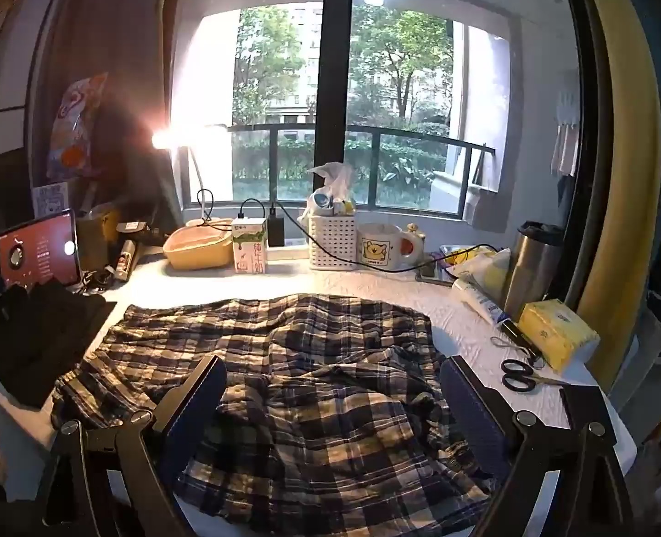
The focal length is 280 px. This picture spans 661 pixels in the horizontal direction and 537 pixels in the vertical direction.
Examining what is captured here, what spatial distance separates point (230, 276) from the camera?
53.8cm

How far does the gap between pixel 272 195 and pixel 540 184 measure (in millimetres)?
2068

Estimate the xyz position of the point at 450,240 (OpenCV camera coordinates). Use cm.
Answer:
(95.5, -23.1, 209.9)

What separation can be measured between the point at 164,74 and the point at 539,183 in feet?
7.36

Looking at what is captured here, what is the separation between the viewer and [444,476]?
0.16m

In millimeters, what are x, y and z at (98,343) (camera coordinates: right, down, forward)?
(-358, 110, 315)

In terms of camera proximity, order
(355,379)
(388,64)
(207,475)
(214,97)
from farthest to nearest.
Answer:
(388,64) > (214,97) > (355,379) > (207,475)

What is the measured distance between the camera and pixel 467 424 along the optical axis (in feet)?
0.26

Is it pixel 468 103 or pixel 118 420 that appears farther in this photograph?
pixel 468 103

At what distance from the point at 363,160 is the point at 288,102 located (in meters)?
0.74

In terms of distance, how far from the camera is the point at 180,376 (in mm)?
290

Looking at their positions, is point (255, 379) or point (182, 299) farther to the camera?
point (182, 299)

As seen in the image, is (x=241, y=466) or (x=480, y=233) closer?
(x=241, y=466)

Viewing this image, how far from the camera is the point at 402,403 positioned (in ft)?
0.72

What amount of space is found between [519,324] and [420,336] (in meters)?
0.18

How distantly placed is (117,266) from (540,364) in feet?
2.55

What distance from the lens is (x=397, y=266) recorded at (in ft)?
1.90

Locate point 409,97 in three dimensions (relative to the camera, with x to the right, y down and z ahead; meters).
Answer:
(0.699, -1.549, 2.143)

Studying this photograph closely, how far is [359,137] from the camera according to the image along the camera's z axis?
6.324ft

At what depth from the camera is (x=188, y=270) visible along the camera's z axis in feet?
1.81

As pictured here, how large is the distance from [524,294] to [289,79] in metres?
2.13

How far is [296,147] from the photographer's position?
1997 millimetres

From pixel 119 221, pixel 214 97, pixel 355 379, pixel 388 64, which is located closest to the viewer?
pixel 355 379
